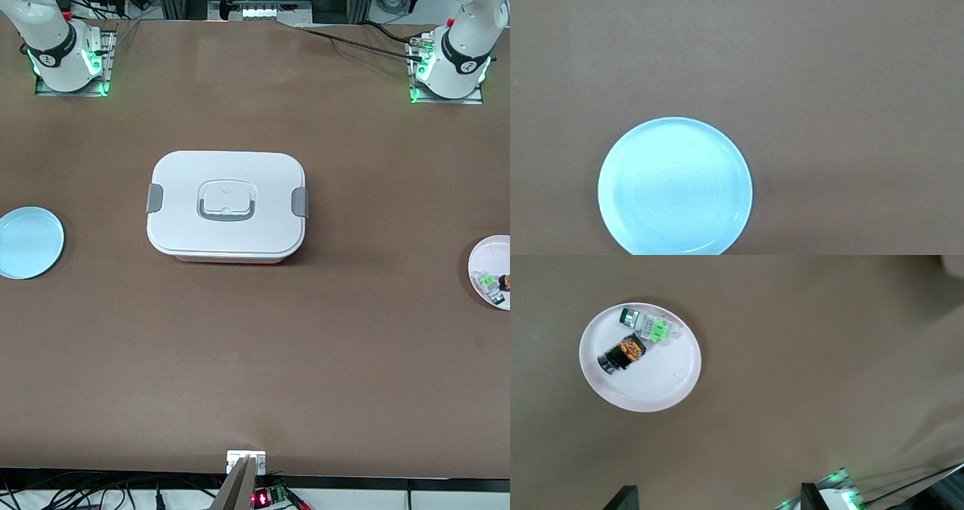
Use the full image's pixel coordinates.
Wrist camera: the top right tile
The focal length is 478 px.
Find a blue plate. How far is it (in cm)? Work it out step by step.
Pixel: (675, 191)
Edge pixels: (597, 192), (753, 192)
Size in pixels = 753 - 597 = 156 px
True size ≈ 18.6 cm
Depth = focal length × true size / size in pixels = 478 × 18.6 / 156 = 57.0 cm
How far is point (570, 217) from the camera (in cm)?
59.0
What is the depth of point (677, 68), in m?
0.561
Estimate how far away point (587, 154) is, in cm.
57.5
